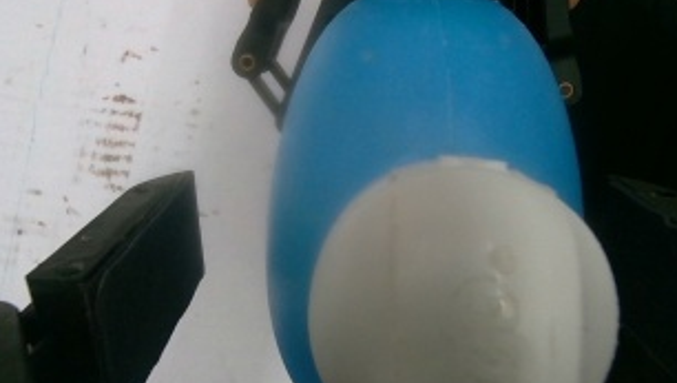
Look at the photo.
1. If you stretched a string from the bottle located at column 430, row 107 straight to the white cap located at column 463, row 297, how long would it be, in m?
0.031
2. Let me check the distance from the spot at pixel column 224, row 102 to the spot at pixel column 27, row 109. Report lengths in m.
0.148
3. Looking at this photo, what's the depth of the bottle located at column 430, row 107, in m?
0.077
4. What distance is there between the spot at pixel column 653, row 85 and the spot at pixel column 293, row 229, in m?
0.469
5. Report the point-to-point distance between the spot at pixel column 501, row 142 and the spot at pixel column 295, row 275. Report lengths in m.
0.041
